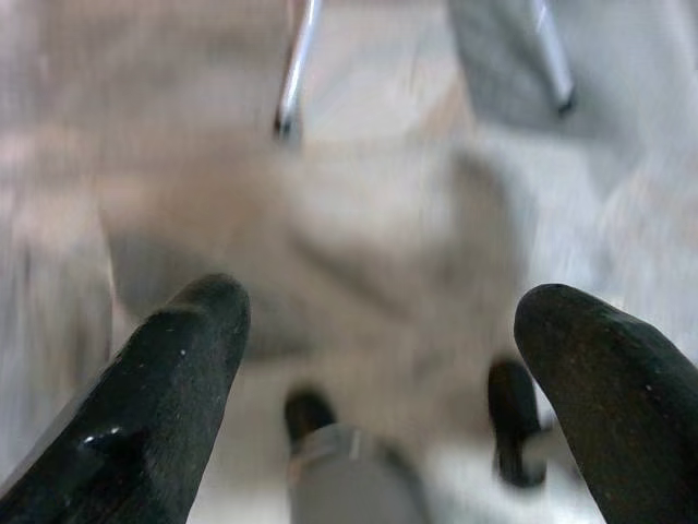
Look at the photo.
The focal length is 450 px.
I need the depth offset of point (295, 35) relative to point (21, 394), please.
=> About 13.7 centimetres
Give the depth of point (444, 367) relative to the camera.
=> About 64.1 centimetres
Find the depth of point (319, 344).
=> About 62.8 centimetres
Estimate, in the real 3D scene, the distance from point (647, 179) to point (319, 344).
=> About 62.3 centimetres
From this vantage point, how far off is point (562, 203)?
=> About 72.1 centimetres
